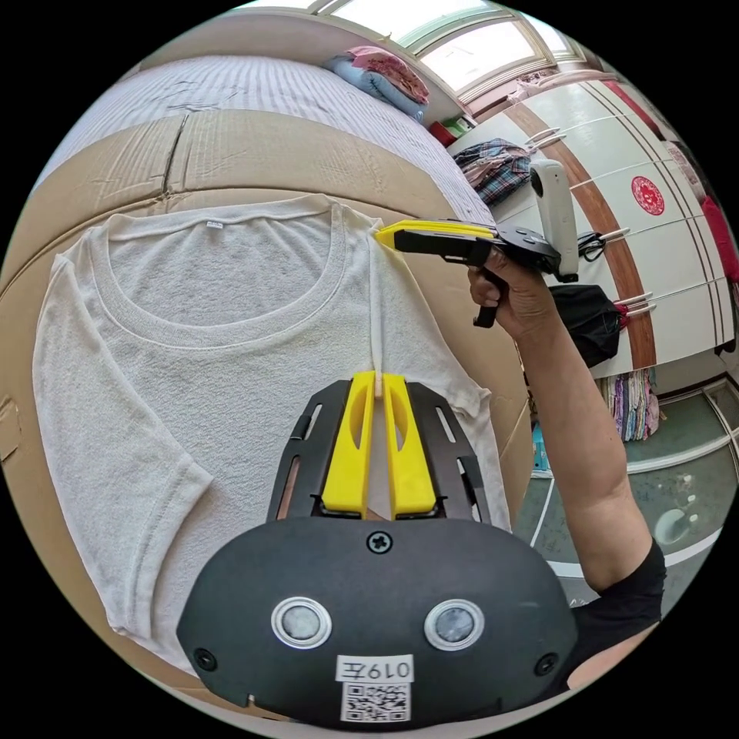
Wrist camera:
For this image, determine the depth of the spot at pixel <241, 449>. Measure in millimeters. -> I'd say 187mm.
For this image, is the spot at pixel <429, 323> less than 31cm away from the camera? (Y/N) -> N
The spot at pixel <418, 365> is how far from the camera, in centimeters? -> Roughly 36.3cm from the viewpoint.
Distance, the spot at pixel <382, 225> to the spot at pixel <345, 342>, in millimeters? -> Around 267mm.
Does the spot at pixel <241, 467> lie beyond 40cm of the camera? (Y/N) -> N
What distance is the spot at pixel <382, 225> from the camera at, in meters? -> I'd say 0.363m.
